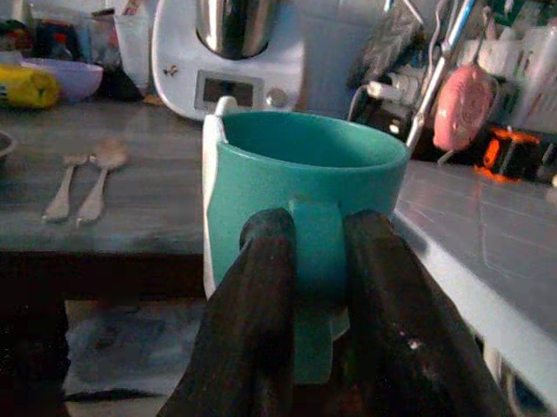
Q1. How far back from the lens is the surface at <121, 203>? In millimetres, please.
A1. Around 330mm.

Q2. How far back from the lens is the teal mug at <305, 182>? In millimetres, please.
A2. Around 102mm.

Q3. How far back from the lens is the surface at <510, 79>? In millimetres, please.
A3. Around 713mm.

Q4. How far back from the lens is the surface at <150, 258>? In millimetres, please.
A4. Around 294mm.

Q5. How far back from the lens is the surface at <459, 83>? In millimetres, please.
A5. Around 586mm.

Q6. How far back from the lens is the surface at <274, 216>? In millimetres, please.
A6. Around 92mm.

